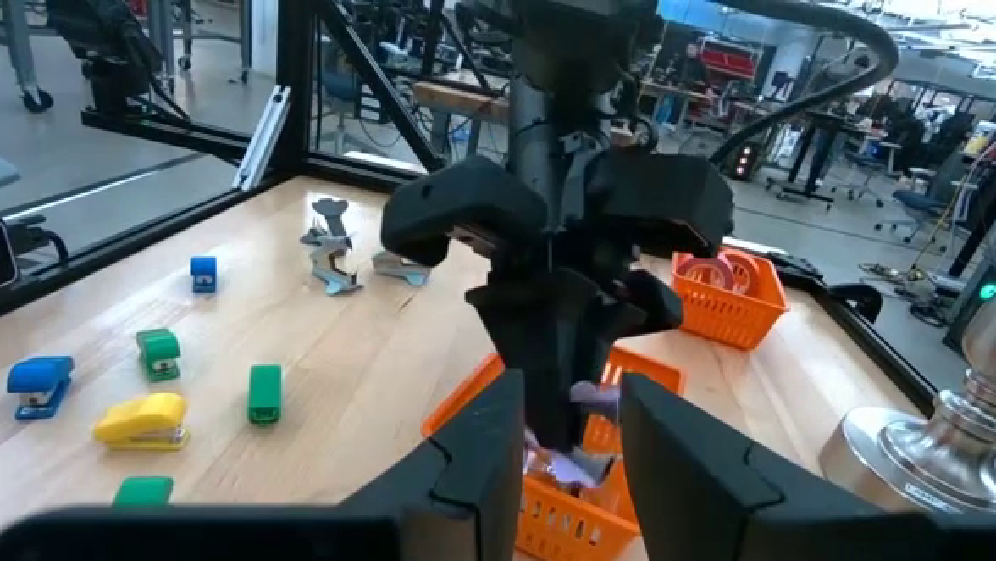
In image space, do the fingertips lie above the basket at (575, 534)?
yes
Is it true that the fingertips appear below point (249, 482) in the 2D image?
no
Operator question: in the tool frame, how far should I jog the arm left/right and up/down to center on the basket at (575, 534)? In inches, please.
0.5 in to the right, 5.1 in down
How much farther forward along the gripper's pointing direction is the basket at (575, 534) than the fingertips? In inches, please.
around 3.9 in
